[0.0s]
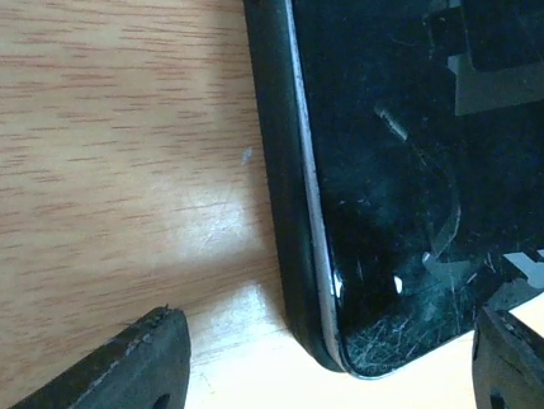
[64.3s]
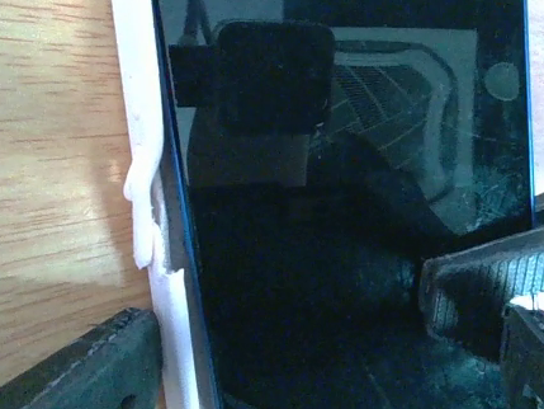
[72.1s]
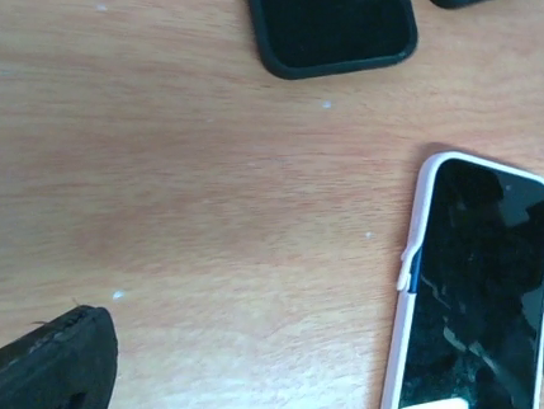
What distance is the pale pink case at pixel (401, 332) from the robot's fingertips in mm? ~129 millimeters
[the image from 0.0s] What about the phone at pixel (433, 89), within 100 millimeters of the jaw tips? yes
